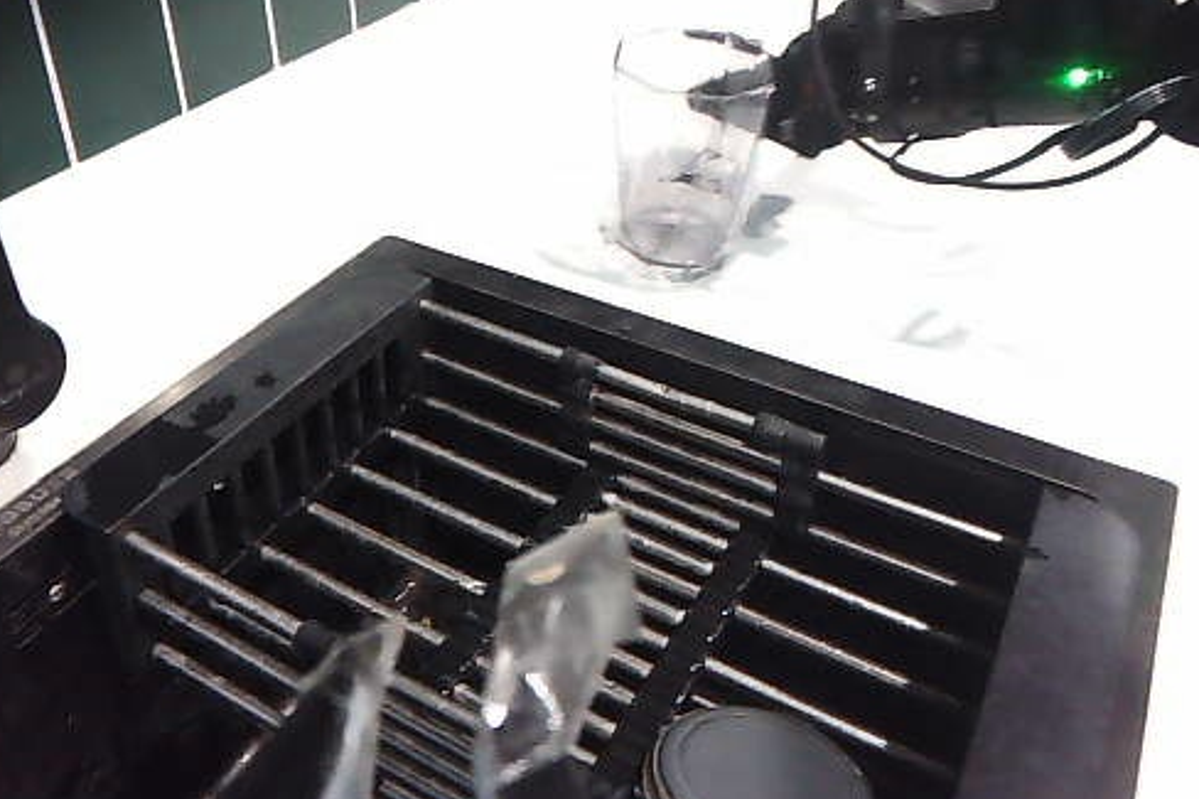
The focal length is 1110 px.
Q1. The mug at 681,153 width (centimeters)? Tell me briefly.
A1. In reality, the mug at 681,153 is 7.0 cm wide.

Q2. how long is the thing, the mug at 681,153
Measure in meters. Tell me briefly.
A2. Along its longest axis, the mug at 681,153 measures 0.124 m.

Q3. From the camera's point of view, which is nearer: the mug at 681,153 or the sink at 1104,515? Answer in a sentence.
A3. The mug at 681,153 and the sink at 1104,515 differ in depth, and the closer of them is the sink.

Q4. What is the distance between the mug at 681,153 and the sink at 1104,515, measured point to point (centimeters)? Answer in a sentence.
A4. Between the mug at 681,153 and the sink at 1104,515, the distance is 23.7 cm.

